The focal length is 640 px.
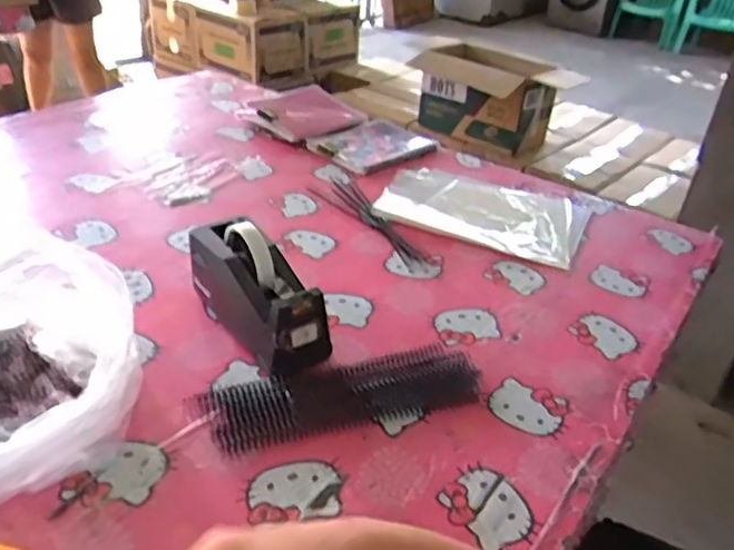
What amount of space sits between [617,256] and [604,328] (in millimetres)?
189

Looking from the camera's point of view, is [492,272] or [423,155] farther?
[423,155]

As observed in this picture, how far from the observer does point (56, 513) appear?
21.37 inches

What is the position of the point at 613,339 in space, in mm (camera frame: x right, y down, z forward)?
(308, 80, 794)

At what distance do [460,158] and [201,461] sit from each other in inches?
32.41

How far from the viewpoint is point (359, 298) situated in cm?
81.9

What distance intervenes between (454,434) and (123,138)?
2.933 ft

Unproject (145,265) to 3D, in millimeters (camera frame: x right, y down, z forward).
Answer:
(-296, -13, 869)

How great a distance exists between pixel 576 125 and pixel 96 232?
2.263m

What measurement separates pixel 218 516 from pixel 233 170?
2.265ft

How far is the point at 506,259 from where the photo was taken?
0.931 metres

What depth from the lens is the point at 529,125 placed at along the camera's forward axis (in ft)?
7.656

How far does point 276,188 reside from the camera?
1.081 meters

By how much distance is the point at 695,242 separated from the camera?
1012 mm

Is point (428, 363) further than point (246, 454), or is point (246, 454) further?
point (428, 363)

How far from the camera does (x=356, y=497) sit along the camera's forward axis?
576 mm

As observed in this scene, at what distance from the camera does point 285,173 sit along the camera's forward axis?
1.133m

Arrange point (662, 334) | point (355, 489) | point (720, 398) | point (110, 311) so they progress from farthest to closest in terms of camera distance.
point (720, 398)
point (662, 334)
point (110, 311)
point (355, 489)

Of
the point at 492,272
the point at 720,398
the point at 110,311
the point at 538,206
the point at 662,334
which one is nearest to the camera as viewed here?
the point at 110,311

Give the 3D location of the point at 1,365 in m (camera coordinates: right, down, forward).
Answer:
(-0.376, 0.093, 0.674)

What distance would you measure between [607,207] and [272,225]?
0.580 m

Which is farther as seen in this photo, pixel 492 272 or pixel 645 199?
pixel 645 199

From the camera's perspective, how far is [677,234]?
104.2 centimetres
